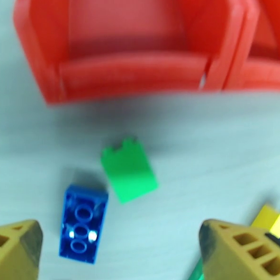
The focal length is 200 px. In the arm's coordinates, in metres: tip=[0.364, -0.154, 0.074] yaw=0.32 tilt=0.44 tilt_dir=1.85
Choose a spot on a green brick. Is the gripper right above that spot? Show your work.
Green brick: pixel (128, 170)
Spot straight below the gripper: (118, 201)
Offset right in the picture: about 0.007 m
Offset up in the picture: about 0.024 m
Picture right, in the arm's axes = (cos(yaw), sin(yaw)) = (cos(0.32), sin(0.32)) = (0.949, 0.315)
Picture up, in the arm's axes = (-sin(yaw), cos(yaw)) = (-0.315, 0.949)
Move = offset right * picture right + offset up * picture up = 0.007 * (0.949, 0.315) + 0.024 * (-0.315, 0.949) = (-0.001, 0.025) m
Target = tip + move = (0.364, -0.154) + (-0.001, 0.025) = (0.363, -0.129) m
Length of the move = sqrt((-0.001)^2 + 0.025^2) = 0.025 m
Lined up (within 0.02 m)? 0.025 >= 0.02, so no
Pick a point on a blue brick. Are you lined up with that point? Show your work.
Blue brick: pixel (83, 222)
Spot straight below the gripper: (118, 201)
Offset right in the picture: about -0.027 m
Offset up in the picture: about -0.016 m
Picture right, in the arm's axes = (cos(yaw), sin(yaw)) = (cos(0.32), sin(0.32)) = (0.949, 0.315)
Picture up, in the arm's axes = (-sin(yaw), cos(yaw)) = (-0.315, 0.949)
Move = offset right * picture right + offset up * picture up = -0.027 * (0.949, 0.315) + (-0.016) * (-0.315, 0.949) = (-0.021, -0.024) m
Target = tip + move = (0.364, -0.154) + (-0.021, -0.024) = (0.343, -0.178) m
Length of the move = sqrt((-0.021)^2 + (-0.024)^2) = 0.032 m
Lined up (within 0.02 m)? 0.032 >= 0.02, so no
